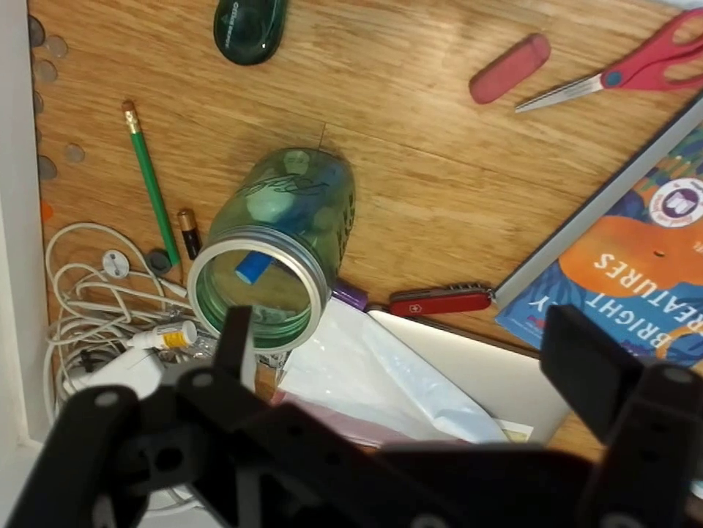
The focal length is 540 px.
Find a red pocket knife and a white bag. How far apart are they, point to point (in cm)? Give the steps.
Red pocket knife: pixel (443, 301), depth: about 47.5 cm
White bag: pixel (381, 367), depth: about 51.4 cm
Difference across the image: about 8.2 cm
Depth difference = 51.4 - 47.5 = 3.9 cm
Straight-line distance = sqrt(difference across the image^2 + depth difference^2) = sqrt(8.2^2 + 3.9^2) = 9.1 cm
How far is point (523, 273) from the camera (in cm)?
45.3
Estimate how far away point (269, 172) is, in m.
0.39
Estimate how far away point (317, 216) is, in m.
0.35
